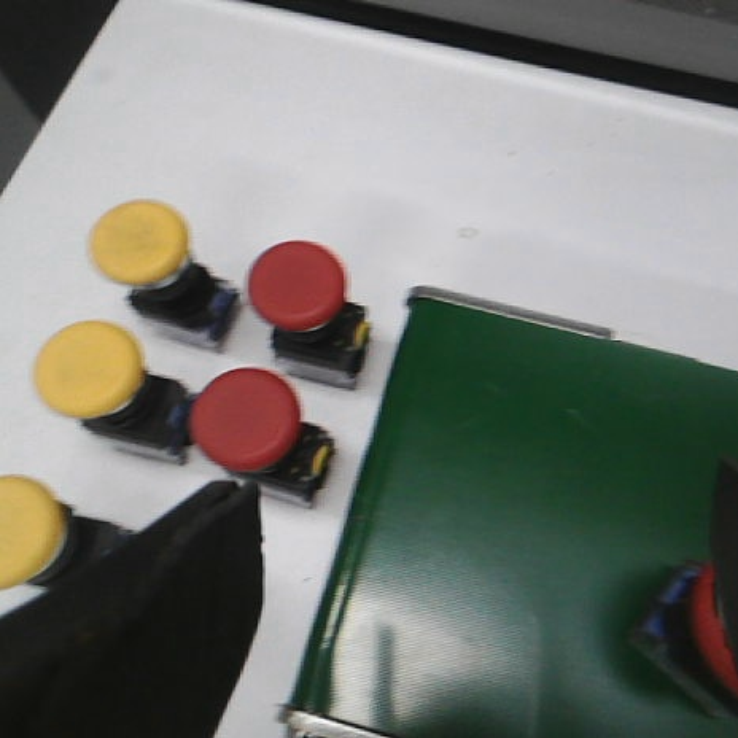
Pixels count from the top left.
**Question:** Let's figure out how wide the red button at (296, 279) is. [millimetres] Digits only.
**Answer:** 36

**Question:** I'd like to know the width of the yellow button at (88, 372). [millimetres] Digits only.
**Answer:** 38

**Question:** Depth reading at the red button at (296, 279) (millimetres)? Digits only.
**Answer:** 292

